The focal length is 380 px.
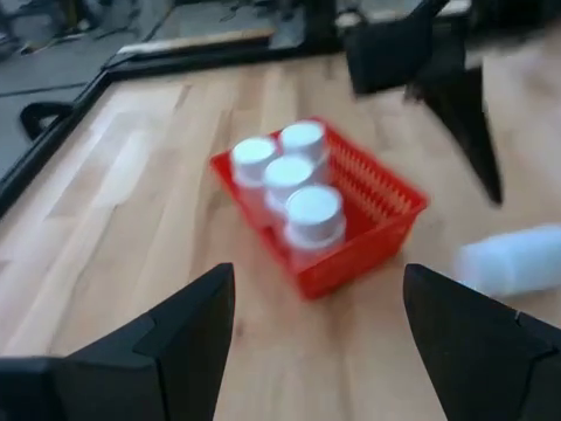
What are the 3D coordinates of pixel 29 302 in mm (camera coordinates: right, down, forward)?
(-209, 77, 316)

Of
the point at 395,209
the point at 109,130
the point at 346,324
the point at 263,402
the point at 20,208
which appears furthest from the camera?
the point at 109,130

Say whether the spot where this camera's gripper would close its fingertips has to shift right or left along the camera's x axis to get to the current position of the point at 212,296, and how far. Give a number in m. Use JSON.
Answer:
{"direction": "left", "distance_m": 0.027}

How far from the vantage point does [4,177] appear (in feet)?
1.425

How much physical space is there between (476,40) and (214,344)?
7.29 inches

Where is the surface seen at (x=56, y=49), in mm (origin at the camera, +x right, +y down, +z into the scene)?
(-2141, -1537, 3637)

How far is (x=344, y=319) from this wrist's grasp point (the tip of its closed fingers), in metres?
0.167

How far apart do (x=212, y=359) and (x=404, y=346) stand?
19.5cm

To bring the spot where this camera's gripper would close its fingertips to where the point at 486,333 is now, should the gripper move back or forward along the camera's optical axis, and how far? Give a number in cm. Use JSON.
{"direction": "back", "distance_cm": 4.1}

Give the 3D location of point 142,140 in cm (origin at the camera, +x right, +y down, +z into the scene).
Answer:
(-17.6, -8.9, 48.5)

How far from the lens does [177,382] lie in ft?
0.211

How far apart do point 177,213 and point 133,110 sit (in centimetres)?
26.1

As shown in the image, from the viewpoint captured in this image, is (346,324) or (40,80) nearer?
(346,324)

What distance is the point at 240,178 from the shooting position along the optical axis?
1.000 feet

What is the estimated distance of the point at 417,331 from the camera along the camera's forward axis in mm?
95

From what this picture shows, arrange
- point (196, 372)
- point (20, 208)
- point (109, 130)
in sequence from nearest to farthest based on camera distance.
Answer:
point (196, 372)
point (20, 208)
point (109, 130)

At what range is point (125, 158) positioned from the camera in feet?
1.508

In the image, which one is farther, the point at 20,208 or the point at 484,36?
the point at 20,208

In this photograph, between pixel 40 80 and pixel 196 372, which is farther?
pixel 40 80

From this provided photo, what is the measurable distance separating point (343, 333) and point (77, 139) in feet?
1.458

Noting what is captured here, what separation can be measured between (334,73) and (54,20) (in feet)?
13.377

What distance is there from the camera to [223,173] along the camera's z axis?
331 mm

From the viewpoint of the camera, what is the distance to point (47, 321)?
299mm

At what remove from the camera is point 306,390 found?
0.232 metres

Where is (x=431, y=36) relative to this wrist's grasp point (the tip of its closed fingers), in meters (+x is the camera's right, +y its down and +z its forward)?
(0.058, -0.100, 0.063)

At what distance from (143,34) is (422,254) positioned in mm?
3762

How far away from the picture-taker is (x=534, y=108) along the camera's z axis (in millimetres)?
417
